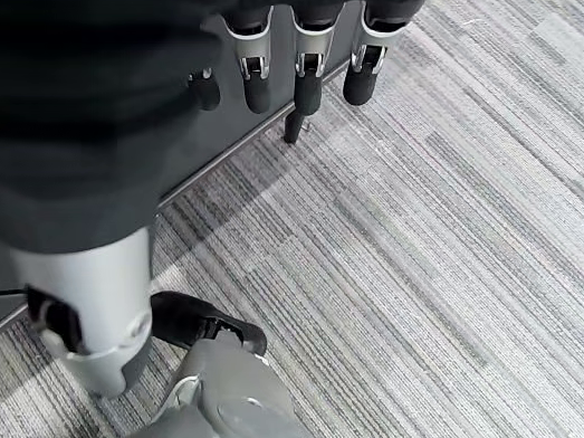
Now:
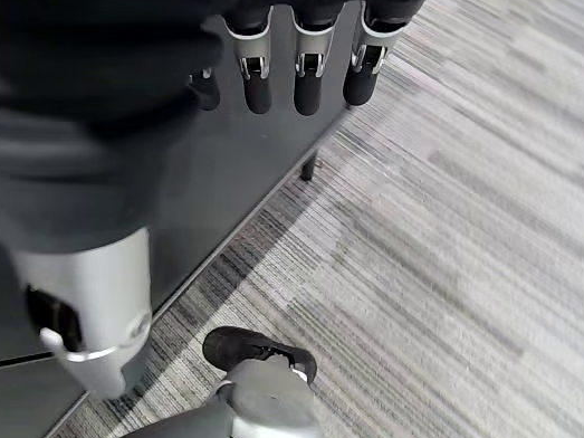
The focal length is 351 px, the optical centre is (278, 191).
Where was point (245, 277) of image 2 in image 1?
[202, 239]
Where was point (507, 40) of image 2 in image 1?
[530, 24]
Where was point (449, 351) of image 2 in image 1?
[410, 351]
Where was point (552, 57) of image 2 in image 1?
[575, 52]
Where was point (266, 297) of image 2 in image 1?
[222, 265]
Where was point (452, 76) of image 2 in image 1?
[467, 53]
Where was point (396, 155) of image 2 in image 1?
[392, 131]
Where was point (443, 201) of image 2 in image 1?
[433, 190]
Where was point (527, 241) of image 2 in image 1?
[513, 246]
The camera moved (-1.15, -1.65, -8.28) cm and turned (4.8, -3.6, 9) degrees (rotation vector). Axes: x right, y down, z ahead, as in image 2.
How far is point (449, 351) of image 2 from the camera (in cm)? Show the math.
Same point in image 1: (410, 351)
Lens distortion: small
Without the rotation = (410, 351) rotated by (-4.8, 3.6, -9) degrees = (470, 367)
Shift in x = 470 - 449 = 21 px
Pixels from centre = 470 - 278 = 192 px
Depth = (focal length × move right - pixels from centre × move ahead) / shift = (351 × (-1.15) - 192 × (-8.28)) / 21 = (-403.65 - (-1589.76)) / 21 = 1186.11 / 21 = 56.5 cm
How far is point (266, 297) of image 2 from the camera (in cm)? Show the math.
Same point in image 1: (222, 265)
Lens distortion: small
Without the rotation = (222, 265) rotated by (-4.8, 3.6, -9) degrees = (258, 302)
Shift in x = 258 - 266 = -8 px, too small to triangulate
Depth by eye ≈ 62.4 cm
